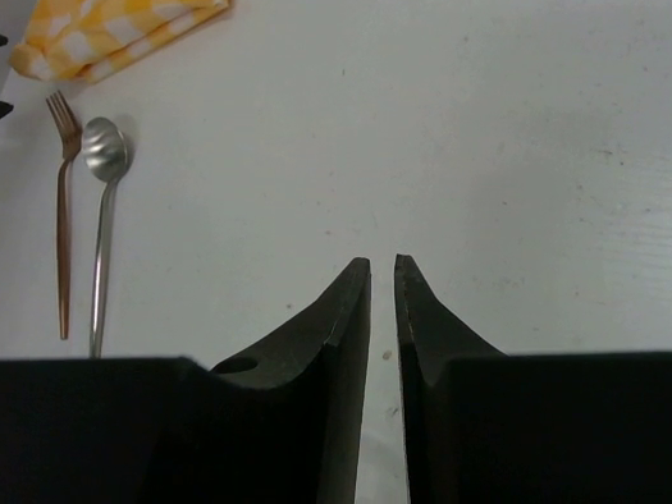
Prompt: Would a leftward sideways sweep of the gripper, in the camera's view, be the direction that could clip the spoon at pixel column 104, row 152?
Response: yes

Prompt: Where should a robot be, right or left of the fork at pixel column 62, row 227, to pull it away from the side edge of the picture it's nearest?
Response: right

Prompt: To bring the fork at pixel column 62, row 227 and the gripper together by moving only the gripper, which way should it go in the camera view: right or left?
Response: left

